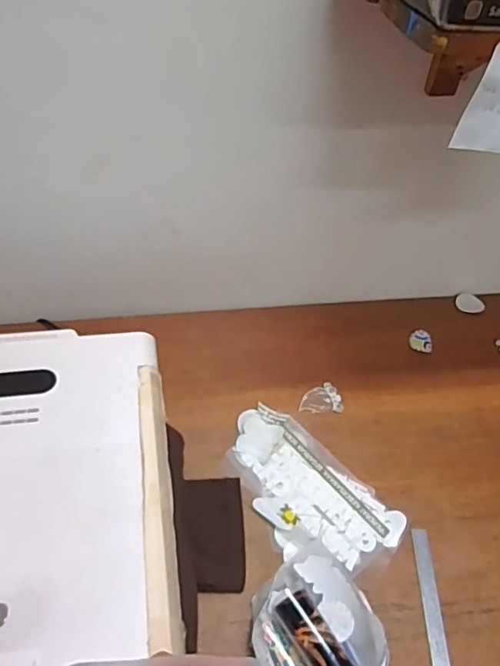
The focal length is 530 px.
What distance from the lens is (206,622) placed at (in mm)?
742

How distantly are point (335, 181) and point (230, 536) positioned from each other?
0.670m

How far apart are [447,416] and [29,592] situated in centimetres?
76.0

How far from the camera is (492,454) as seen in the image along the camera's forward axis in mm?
966

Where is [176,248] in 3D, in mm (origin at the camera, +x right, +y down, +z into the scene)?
(-141, -161, 1019)

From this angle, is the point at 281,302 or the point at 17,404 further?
the point at 281,302

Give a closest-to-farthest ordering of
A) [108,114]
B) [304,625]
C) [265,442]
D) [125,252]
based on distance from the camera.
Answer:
[304,625]
[108,114]
[265,442]
[125,252]

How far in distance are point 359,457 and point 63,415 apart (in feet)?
1.663

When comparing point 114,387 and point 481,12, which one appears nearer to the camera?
point 481,12

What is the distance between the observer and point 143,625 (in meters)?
0.582

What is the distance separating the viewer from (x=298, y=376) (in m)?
1.039

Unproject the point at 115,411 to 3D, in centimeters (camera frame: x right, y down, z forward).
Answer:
(-18.6, 10.8, 73.7)

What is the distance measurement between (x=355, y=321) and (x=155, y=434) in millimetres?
585

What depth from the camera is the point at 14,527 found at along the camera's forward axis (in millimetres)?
618

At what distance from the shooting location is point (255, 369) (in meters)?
1.040

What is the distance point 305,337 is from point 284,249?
0.621 ft

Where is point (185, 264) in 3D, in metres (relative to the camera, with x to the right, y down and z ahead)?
(-0.129, -0.135, 1.055)

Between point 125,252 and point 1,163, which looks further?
point 125,252

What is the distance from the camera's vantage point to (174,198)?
0.944 m

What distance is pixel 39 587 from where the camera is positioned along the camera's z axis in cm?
59.3

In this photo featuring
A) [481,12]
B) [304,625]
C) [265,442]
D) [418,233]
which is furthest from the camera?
[418,233]

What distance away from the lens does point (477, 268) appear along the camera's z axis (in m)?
1.191

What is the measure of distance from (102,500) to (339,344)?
609 mm
